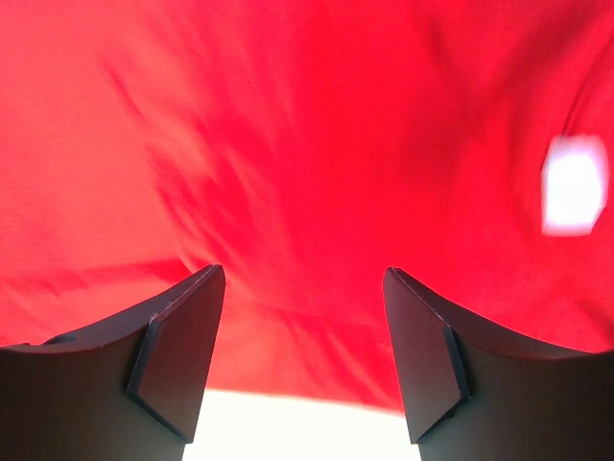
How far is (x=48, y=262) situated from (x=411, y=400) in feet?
1.043

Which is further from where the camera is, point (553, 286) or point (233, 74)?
point (233, 74)

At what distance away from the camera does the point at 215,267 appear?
0.142 meters

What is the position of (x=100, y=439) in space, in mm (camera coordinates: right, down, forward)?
(-38, 39, 69)

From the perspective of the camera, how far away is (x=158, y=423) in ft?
0.289

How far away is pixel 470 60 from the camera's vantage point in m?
0.138

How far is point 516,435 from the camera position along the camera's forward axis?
0.199 feet

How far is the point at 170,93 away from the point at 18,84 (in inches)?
4.78

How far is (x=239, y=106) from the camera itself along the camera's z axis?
0.606 ft

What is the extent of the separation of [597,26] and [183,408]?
173 mm

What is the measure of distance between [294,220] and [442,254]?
0.076 meters

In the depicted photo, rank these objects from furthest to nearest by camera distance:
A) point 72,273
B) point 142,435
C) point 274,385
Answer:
point 72,273
point 274,385
point 142,435

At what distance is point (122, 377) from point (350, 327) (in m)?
0.153

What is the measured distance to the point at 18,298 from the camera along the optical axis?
0.353m

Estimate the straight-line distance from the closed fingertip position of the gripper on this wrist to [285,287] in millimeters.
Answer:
70

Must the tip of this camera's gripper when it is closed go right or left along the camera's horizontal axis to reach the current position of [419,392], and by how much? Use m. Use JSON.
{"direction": "right", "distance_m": 0.033}

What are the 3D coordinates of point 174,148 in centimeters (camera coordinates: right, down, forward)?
(-7.7, -4.7, 21.4)

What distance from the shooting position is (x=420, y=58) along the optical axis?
0.478ft

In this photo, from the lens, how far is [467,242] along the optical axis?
16.5 cm

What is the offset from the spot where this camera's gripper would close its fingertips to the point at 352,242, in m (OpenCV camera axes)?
(0.025, -0.012, 0.040)

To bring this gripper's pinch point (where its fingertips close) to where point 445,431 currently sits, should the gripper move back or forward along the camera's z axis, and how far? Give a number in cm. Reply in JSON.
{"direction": "back", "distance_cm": 6.6}

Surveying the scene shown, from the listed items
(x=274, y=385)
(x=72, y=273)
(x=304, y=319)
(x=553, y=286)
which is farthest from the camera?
(x=72, y=273)

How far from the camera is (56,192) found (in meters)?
0.269

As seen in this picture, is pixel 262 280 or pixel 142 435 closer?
pixel 142 435

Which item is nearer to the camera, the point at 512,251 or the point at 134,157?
the point at 512,251

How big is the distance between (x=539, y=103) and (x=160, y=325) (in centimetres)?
14.3

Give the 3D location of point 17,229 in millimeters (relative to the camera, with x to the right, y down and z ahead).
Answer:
(-242, -1, 309)
